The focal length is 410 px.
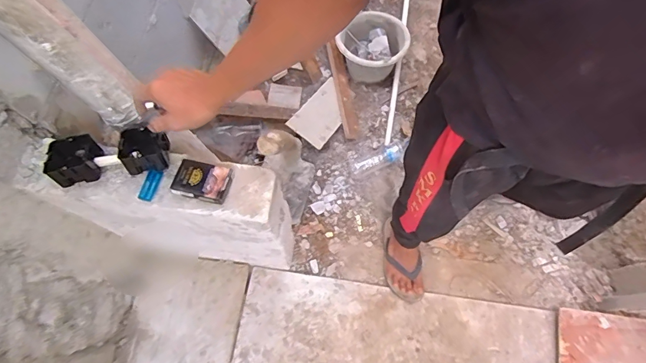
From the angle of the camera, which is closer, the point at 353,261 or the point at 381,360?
the point at 381,360

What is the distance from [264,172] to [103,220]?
38.3 cm

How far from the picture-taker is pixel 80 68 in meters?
0.59

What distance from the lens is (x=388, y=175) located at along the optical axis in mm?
1357

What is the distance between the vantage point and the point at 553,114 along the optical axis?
0.31 meters

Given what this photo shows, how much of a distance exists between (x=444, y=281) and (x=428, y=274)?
5.0cm

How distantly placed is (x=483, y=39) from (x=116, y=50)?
924 mm

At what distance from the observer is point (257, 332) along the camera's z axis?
1.13m

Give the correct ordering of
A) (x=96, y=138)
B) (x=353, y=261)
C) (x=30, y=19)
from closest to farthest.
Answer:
(x=30, y=19) → (x=96, y=138) → (x=353, y=261)

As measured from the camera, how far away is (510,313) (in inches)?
46.62

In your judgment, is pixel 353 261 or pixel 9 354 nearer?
pixel 9 354

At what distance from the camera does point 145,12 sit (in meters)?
1.02

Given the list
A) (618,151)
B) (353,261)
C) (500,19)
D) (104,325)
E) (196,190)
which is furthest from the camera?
(353,261)

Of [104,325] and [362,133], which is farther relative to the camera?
[362,133]

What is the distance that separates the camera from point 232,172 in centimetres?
68.1

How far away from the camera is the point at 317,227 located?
4.230 ft

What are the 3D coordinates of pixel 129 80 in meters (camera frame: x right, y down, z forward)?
(-0.311, -0.162, 0.654)

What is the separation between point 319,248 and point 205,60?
749 mm

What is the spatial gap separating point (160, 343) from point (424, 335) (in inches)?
28.57

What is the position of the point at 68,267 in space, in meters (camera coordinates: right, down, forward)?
(-0.544, 0.184, 0.870)

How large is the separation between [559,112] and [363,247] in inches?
39.46

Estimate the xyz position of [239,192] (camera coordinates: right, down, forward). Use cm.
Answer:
(-14.1, 1.9, 68.6)

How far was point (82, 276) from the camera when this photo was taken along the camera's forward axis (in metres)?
0.93
